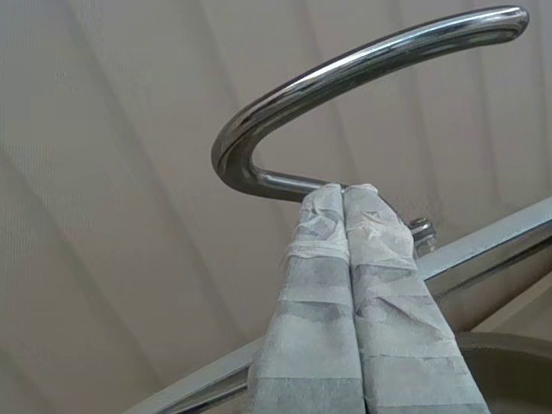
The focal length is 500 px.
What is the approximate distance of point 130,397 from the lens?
38.9 cm

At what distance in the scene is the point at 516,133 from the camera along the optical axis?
1.521 ft

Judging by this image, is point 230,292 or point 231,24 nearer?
point 231,24

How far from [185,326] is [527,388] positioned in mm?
273

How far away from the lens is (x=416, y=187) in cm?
43.4

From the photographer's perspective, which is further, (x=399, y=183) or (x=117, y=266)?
(x=399, y=183)

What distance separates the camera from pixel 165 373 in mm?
397

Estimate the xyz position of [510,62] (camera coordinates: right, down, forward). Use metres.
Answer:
(0.205, -0.126, 0.429)

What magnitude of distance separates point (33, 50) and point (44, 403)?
0.240m

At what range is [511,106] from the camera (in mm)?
449

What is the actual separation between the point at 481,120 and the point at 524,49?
2.81 inches

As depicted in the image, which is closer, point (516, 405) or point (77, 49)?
point (77, 49)

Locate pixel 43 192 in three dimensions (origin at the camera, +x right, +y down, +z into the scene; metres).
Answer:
(-0.137, -0.008, 0.301)

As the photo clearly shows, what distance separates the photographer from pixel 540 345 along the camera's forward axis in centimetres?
36.3

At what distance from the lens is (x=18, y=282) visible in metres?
0.314

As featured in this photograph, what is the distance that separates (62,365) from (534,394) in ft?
1.163

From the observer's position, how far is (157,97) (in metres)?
0.311
